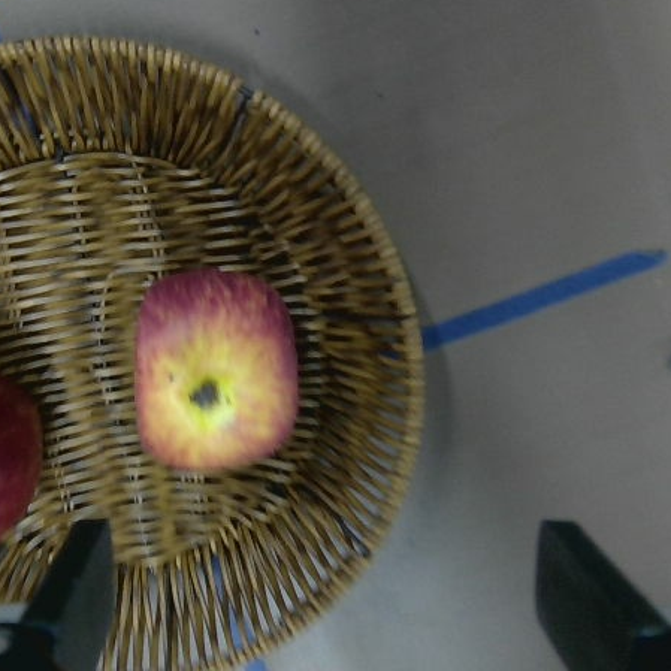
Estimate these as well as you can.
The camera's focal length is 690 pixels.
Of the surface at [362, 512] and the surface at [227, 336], the surface at [227, 336] is higher.
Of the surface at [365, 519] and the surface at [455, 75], the surface at [455, 75] is lower.
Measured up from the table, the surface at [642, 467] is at 0.000 m.
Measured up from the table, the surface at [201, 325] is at 0.064 m.
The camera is 0.287 m above the table.
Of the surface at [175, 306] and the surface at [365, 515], the surface at [175, 306] is higher.
